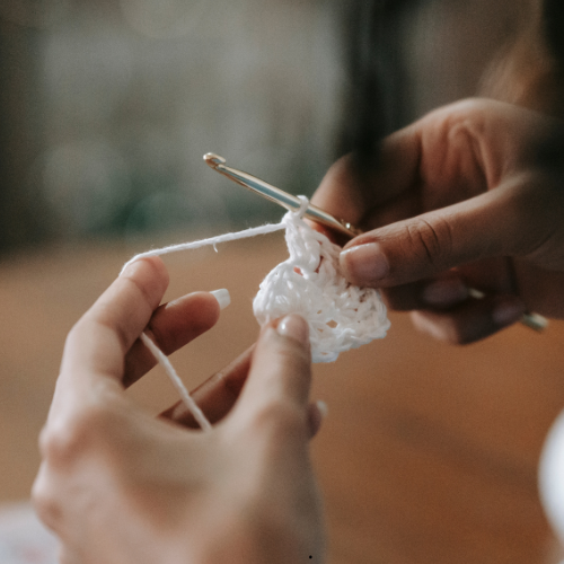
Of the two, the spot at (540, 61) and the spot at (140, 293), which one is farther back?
spot at (540, 61)
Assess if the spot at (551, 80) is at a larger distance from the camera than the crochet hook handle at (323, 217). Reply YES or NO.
YES
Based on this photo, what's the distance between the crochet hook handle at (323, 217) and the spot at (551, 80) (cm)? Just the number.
13.6
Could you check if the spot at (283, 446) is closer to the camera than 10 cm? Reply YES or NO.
NO
